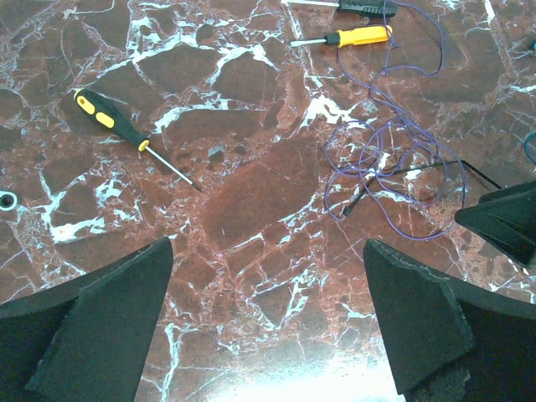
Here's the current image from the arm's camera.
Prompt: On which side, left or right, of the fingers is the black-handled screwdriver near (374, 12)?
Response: right

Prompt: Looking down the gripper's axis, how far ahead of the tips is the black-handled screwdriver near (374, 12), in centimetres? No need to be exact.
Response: 35 centimetres

